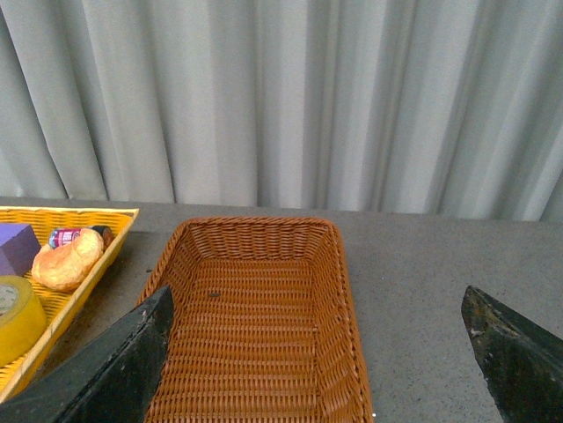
In the eye-in-hand camera, the up/down gap between the gripper's aim and the tape is 22.0 cm down.
Distance from the fingertips to the brown basket located at (265, 348): 32.4 cm.
Horizontally, the tape is offset from the gripper to the left.
The axial distance from the jaws to the tape is 20.5 cm.
